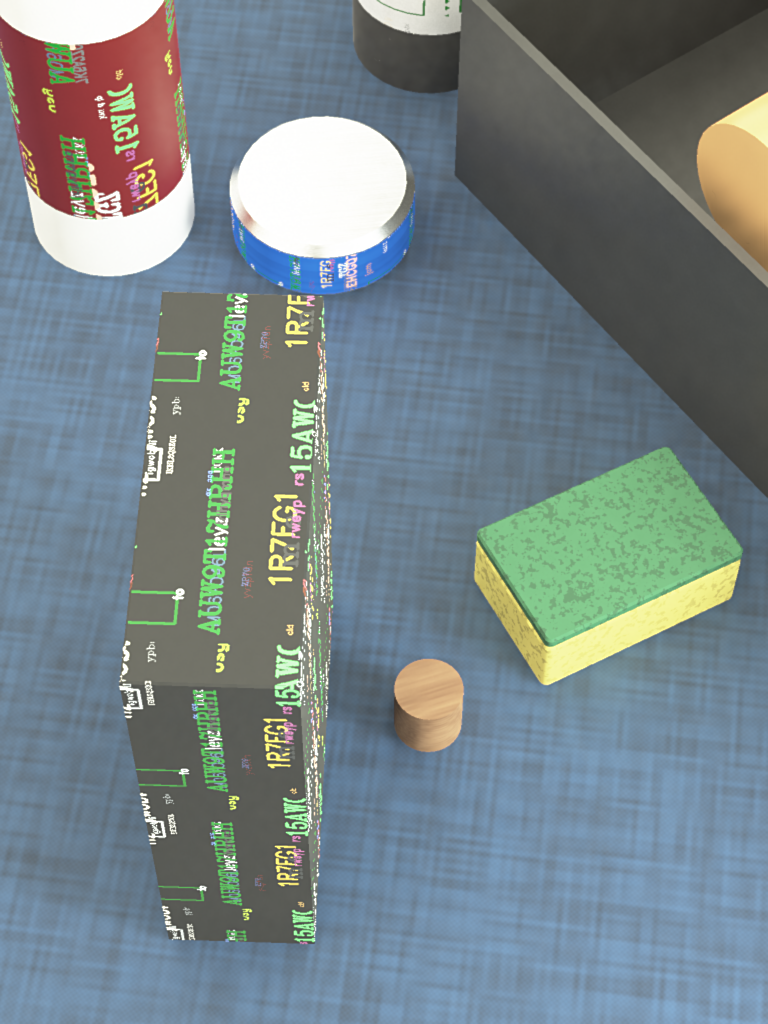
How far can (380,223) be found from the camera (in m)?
1.042

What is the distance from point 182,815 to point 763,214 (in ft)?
1.134

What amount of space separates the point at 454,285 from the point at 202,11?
0.705ft

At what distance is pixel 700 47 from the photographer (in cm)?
114.6

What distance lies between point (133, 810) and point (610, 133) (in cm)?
33.9

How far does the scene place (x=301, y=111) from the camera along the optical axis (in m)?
1.127

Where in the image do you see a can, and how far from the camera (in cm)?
[322,205], 104.8 cm

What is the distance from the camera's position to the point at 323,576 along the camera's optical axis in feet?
2.861

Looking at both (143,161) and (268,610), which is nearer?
(268,610)

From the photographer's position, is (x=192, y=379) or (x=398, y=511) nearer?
(x=192, y=379)

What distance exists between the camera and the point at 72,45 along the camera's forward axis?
0.945m

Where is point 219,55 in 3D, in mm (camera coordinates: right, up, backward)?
(-82, 227, -1147)

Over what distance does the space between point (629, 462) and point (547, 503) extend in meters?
0.041

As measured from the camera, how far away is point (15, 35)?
0.953m

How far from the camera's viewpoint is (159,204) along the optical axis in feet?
3.425

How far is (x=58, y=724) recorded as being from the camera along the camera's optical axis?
0.943 metres

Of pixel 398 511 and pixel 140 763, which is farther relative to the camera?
pixel 398 511

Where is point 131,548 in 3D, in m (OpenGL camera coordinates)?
(-0.108, -0.016, -0.989)

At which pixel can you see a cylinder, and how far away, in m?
(428, 705), 0.917 m
